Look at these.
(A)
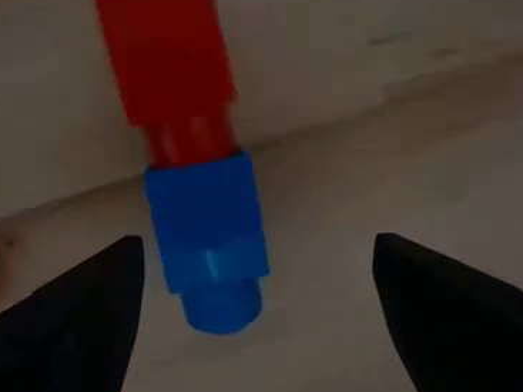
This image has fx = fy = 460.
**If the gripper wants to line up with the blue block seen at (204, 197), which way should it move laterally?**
left

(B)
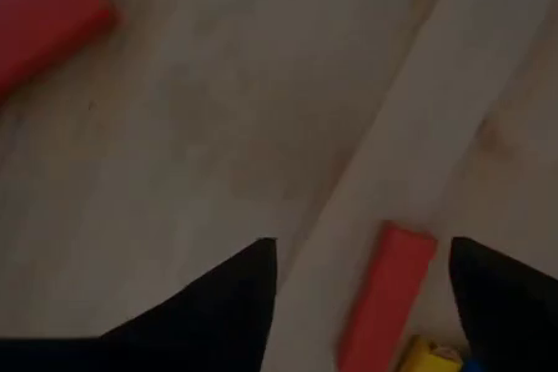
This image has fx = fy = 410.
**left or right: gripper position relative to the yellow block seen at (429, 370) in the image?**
left

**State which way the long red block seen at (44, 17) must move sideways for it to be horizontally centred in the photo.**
right

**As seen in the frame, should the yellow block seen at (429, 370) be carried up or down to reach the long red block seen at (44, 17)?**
up

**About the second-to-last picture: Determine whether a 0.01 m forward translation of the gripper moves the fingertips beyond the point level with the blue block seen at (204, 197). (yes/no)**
No.

